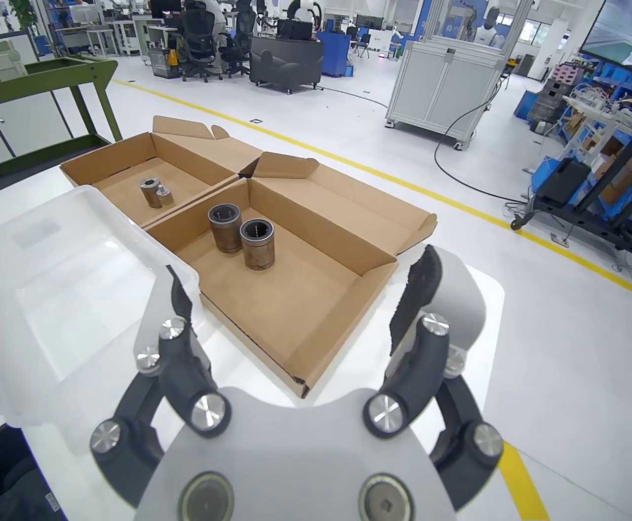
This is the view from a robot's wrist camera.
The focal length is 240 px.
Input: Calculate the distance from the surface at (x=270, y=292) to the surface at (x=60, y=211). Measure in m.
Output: 0.36
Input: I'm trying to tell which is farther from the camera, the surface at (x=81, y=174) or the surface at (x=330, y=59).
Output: surface at (x=330, y=59)
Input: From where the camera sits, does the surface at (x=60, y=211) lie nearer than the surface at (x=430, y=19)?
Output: yes
